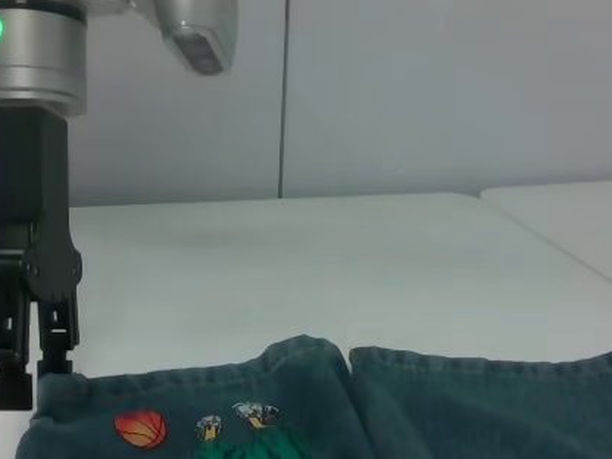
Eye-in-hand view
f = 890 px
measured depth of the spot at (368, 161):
87.9 cm
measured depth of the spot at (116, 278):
66.4 cm
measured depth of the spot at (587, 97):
90.8 cm
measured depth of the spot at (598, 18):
87.7 cm
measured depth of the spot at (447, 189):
91.1 cm
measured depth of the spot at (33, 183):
42.2 cm
